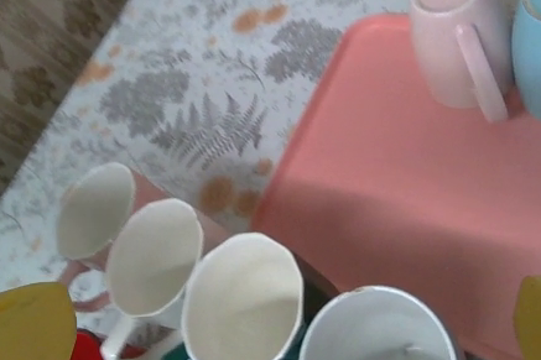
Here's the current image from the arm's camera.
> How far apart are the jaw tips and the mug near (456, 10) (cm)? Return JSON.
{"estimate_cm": 28.7}
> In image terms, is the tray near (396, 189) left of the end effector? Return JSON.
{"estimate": false}
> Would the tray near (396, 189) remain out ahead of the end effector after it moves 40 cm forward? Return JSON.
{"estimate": false}
